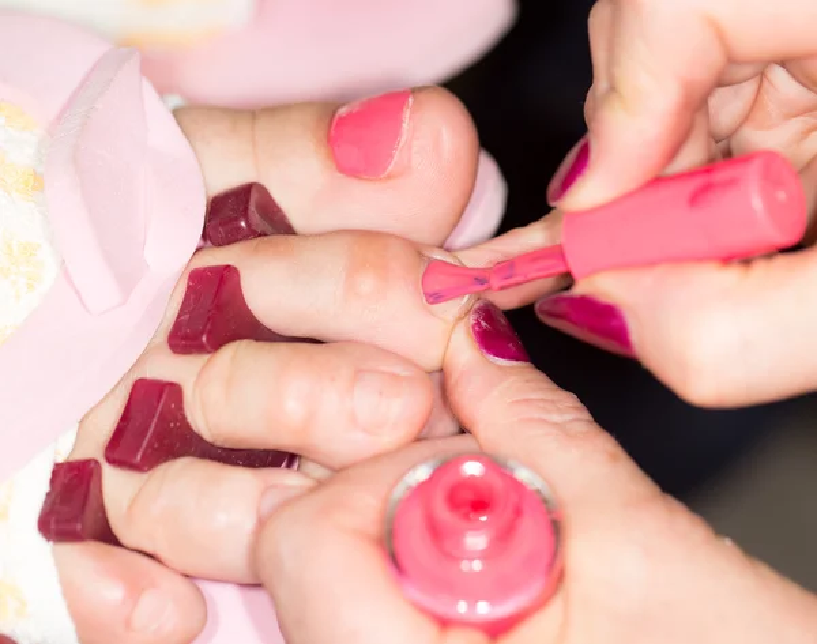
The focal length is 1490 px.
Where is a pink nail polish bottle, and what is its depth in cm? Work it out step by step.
Location: (474, 541)
Edge pixels: (409, 473), (538, 607)
Size in the image = √((538 − 409)² + (607 − 473)²) = 186 px
Real size ≈ 2.8 cm
Depth = focal length × real size / size in the image = 1490 × 2.8 / 186 = 22.4 cm
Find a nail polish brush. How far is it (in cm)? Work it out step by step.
Location: (657, 228)
Edge pixels: (422, 287), (801, 189)
Size in the image = √((801 − 422)² + (287 − 189)²) = 391 px
Real size ≈ 5.7 cm
Depth = focal length × real size / size in the image = 1490 × 5.7 / 391 = 21.7 cm
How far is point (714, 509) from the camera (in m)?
0.279
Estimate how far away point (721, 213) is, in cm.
21.0
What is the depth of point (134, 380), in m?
0.261
